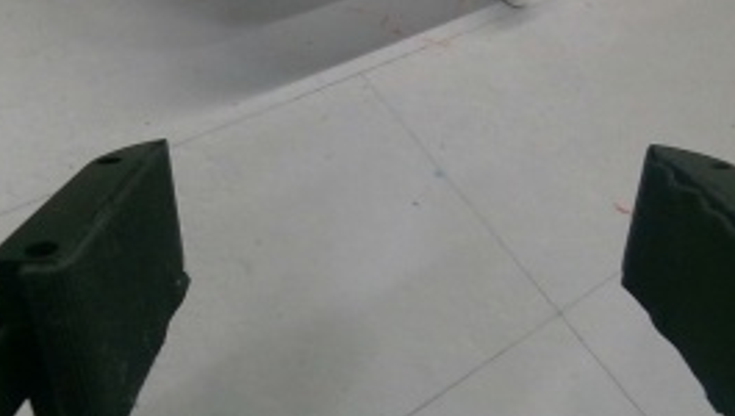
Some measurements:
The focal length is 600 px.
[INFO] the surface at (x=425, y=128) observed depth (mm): 180
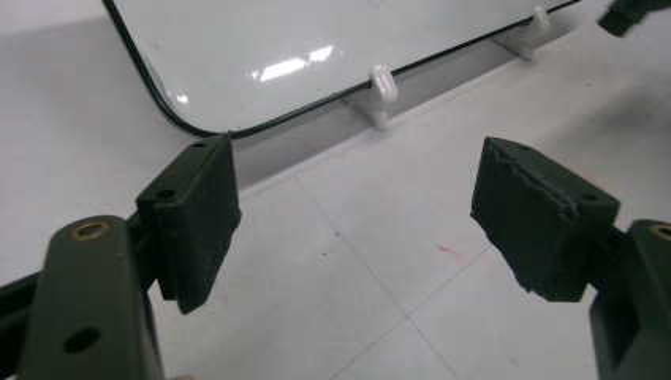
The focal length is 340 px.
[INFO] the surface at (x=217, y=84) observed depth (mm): 157
